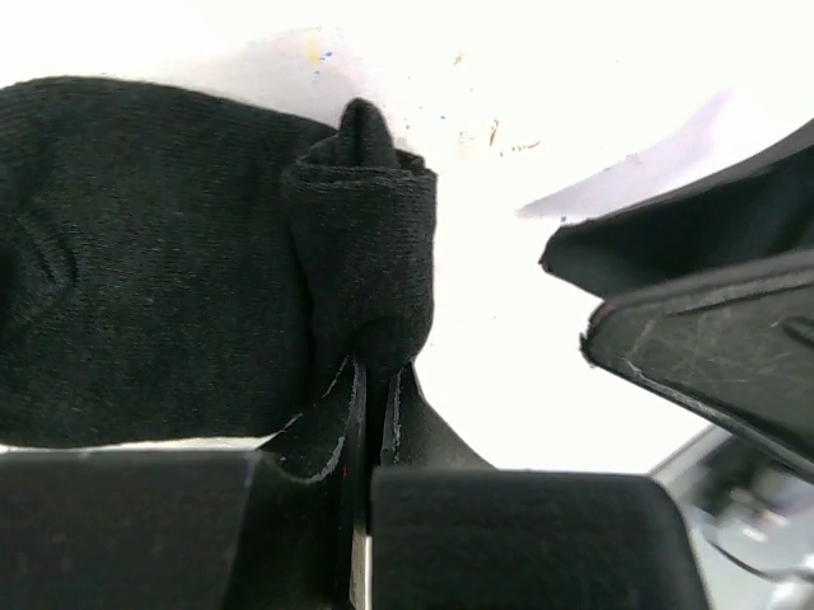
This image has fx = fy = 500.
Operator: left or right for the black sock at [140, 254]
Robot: Left
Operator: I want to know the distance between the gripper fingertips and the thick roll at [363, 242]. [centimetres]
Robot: 4.0 cm
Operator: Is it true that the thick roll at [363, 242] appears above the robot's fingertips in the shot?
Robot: Yes
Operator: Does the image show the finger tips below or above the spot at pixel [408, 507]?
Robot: Above
